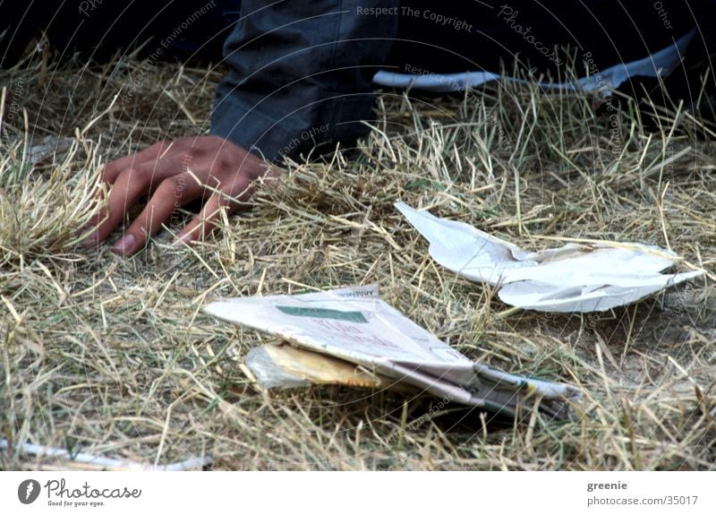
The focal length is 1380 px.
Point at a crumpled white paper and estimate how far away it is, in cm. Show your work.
Position in the image: (549, 266)
Edge pixels: (398, 210), (702, 274)
Apparent size = sqrt((702 - 398)^2 + (274 - 210)^2) = 311 px
Real size: about 25.6 cm
Depth = focal length * real size / apparent size = 1380 * 25.6 / 311 = 113.6 cm
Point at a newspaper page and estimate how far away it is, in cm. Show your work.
Position in the image: (382, 350)
Edge pixels: (208, 304), (578, 396)
Apparent size = sqrt((578 - 208)^2 + (396 - 304)^2) = 381 px
Real size: about 27.3 cm
Depth = focal length * real size / apparent size = 1380 * 27.3 / 381 = 98.9 cm
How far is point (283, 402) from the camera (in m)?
0.985
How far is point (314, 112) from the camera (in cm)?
132.6
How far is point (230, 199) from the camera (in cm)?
124.0
